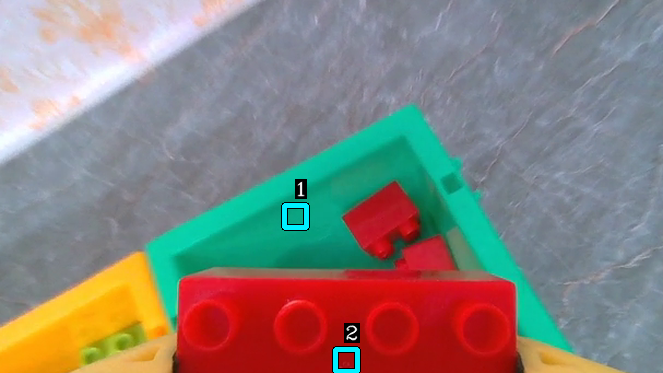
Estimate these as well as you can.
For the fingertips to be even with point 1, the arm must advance nine centimetres.
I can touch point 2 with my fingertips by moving zero centimetres left, two centimetres up and two centimetres back.
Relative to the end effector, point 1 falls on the left.
